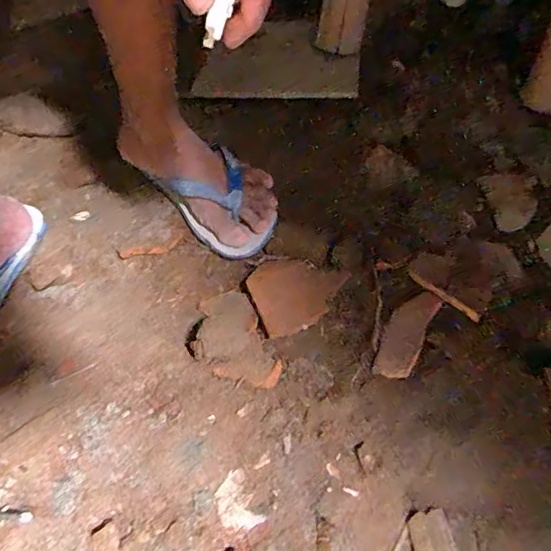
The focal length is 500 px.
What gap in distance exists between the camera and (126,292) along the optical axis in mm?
561

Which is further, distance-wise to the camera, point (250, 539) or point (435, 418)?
point (435, 418)

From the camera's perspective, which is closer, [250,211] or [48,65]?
[250,211]

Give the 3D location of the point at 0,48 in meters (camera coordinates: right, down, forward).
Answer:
(-0.375, -0.310, 0.685)

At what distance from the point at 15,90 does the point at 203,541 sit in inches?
25.07

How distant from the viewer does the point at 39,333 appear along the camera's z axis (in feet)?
1.757

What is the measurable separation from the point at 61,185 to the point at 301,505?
49.6 cm

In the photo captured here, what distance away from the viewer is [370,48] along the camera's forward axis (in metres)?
0.728

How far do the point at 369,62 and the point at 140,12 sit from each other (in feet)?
1.230

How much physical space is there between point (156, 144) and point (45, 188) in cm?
19.8

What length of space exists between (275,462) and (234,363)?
0.099m

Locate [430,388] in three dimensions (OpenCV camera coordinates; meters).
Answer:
(0.148, 0.108, 0.480)

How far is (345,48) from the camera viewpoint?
0.740 meters

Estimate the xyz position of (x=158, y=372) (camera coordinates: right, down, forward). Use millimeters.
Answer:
(-115, 95, 494)

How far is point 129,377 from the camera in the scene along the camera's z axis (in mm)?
495

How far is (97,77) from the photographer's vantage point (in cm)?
70.6

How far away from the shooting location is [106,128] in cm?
73.0

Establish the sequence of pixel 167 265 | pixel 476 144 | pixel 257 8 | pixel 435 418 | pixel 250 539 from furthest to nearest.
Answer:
pixel 476 144 > pixel 167 265 > pixel 435 418 > pixel 250 539 > pixel 257 8

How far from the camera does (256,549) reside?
412 millimetres

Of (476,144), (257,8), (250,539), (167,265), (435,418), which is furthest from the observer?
(476,144)

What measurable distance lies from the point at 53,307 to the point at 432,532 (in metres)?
0.437

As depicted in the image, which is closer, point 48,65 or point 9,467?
point 9,467

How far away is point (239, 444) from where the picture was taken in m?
0.455
